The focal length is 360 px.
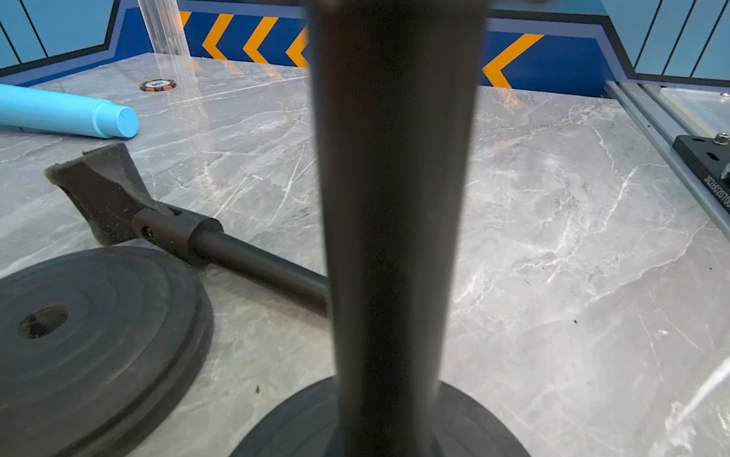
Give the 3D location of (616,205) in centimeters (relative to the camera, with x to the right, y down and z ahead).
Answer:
(18.6, -1.6, 25.3)

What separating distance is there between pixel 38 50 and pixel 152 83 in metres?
0.185

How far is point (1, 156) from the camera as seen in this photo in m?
0.315

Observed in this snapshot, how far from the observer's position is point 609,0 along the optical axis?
18.03 inches

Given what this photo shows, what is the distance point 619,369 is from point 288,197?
218 mm

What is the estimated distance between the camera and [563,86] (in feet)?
1.717

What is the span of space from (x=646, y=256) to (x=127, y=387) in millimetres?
272

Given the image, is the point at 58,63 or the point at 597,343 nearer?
the point at 597,343

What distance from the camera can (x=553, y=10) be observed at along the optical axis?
481 mm

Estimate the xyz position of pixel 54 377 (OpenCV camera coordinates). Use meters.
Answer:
(-0.108, 0.049, 0.131)

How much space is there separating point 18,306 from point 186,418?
0.277 ft

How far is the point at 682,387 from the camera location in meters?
0.143

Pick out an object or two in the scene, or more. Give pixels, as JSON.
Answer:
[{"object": "black pole", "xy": [394, 202]}]

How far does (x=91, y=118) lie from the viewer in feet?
1.067

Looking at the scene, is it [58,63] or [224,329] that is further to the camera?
[58,63]

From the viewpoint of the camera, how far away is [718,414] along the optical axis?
0.133m

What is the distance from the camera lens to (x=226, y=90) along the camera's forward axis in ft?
1.488

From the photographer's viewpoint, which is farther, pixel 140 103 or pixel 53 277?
pixel 140 103
